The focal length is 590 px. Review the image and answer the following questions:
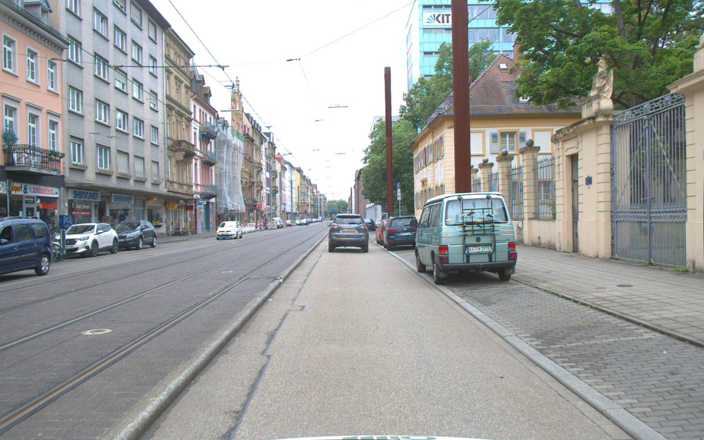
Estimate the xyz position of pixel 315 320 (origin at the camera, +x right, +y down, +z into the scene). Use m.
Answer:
(-0.63, 1.51, 8.98)

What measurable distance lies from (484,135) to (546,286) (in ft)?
93.7

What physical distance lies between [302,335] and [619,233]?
12.0 metres

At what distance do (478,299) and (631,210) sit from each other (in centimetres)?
698

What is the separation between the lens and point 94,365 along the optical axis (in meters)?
5.80

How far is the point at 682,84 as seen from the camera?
12.4 metres

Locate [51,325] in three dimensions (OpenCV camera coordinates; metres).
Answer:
(-4.26, 1.44, 8.21)

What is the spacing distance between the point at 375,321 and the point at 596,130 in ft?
37.4

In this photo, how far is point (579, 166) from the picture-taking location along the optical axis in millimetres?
18747

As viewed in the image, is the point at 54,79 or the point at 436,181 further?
the point at 436,181

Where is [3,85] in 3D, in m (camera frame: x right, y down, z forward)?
(-17.11, -6.04, 28.61)

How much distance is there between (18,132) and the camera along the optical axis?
98.0ft

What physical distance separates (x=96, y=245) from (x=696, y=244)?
2448cm

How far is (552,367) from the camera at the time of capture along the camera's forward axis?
6162 mm

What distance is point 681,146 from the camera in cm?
1340

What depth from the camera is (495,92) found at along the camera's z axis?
136 ft

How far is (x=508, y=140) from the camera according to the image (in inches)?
1578

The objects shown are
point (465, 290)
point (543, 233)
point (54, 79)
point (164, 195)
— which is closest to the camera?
point (465, 290)

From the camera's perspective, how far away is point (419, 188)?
5376 centimetres

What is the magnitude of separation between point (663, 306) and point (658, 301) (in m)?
0.52

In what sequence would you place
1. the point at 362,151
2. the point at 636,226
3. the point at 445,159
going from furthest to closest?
the point at 362,151, the point at 445,159, the point at 636,226

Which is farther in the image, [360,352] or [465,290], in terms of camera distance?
[465,290]

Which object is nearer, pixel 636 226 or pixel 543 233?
pixel 636 226
